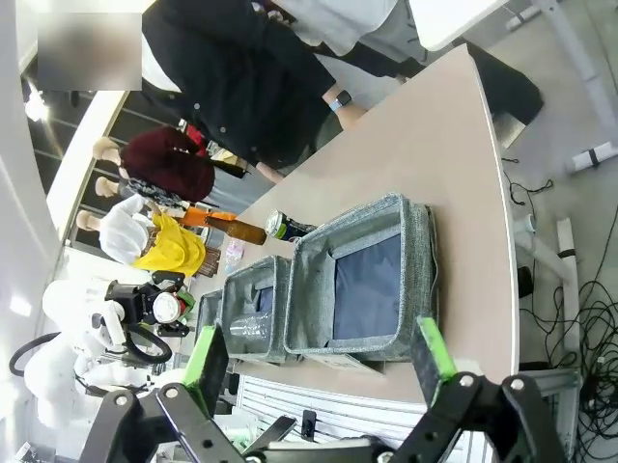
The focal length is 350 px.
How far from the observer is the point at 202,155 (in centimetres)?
241.0

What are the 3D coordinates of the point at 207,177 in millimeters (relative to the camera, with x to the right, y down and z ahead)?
(-712, -426, 2335)

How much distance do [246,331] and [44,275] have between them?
5090 mm

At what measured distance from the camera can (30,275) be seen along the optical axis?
11.568 ft

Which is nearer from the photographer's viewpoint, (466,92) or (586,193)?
(466,92)

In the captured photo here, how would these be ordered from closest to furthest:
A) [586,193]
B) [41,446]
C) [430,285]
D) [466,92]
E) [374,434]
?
[430,285] < [466,92] < [374,434] < [586,193] < [41,446]

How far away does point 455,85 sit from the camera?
52.8 centimetres

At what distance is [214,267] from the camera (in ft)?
9.317

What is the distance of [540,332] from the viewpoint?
0.924m

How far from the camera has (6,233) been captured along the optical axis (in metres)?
2.538

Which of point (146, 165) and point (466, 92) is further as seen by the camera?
point (146, 165)

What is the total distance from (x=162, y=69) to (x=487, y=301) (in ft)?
2.937

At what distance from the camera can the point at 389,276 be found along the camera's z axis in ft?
1.792

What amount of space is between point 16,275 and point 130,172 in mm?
2518

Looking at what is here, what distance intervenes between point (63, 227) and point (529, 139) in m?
5.778

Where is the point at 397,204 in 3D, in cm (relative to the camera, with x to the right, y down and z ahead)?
(12.6, -4.8, 49.3)

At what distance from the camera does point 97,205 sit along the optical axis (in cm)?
527.5

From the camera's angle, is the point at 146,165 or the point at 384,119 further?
the point at 146,165

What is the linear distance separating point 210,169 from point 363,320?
2029 millimetres

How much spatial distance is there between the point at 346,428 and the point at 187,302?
17.96 inches

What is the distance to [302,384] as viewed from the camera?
0.679 m

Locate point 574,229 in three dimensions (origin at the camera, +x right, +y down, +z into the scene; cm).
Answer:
(88.6, -3.1, 93.9)

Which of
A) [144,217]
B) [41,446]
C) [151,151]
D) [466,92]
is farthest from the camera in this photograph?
[41,446]
